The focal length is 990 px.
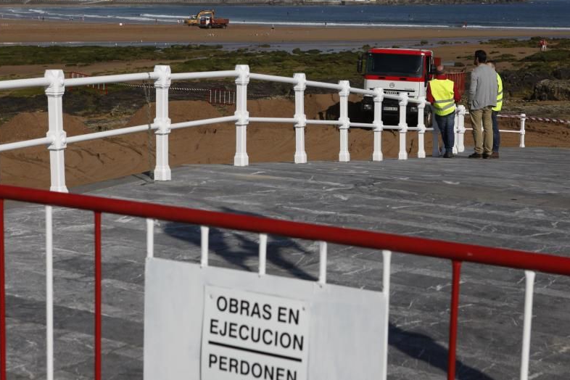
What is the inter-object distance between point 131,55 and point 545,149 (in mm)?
51684

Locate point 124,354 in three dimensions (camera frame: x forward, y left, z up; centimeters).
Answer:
(551, 89, -91)

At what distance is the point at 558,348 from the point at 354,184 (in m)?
5.76

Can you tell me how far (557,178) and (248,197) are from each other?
4.79m

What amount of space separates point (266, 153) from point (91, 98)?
1299 cm

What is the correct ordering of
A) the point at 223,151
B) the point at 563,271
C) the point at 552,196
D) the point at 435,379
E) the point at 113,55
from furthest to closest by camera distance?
the point at 113,55 > the point at 223,151 > the point at 552,196 > the point at 435,379 > the point at 563,271

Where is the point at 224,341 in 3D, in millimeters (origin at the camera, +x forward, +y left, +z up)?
(3494, 213, -534)

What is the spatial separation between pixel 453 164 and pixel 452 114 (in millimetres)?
3583

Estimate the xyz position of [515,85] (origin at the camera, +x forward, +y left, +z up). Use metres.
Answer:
(47.03, -11.02, 5.01)

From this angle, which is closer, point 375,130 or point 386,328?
point 386,328

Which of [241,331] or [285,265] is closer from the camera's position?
[241,331]

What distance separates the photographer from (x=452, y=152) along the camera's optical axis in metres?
19.9

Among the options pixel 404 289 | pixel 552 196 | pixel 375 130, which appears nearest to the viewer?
pixel 404 289

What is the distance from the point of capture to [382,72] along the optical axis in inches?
1203

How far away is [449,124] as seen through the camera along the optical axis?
1896 centimetres

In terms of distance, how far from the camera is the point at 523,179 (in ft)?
41.4

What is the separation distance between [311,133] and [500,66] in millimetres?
37994

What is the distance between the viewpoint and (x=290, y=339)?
3.35 m

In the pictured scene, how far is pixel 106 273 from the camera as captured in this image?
279 inches

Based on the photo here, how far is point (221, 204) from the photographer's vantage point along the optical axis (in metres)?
9.76

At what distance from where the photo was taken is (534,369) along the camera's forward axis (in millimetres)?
5300

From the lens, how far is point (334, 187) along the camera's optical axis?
432 inches

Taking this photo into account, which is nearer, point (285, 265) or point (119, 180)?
point (285, 265)
